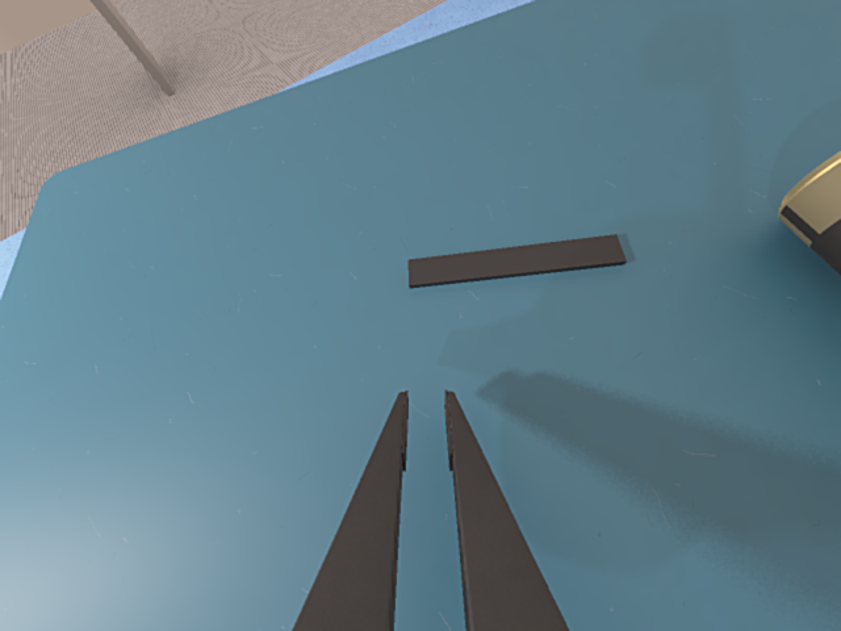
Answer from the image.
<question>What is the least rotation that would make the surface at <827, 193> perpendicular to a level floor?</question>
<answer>14 deg</answer>
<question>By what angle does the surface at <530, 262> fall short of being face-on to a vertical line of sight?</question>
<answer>0 deg</answer>
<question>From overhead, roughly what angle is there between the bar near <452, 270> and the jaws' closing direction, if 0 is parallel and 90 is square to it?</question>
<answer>1 deg</answer>
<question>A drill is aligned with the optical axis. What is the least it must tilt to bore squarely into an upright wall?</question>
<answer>62 deg</answer>
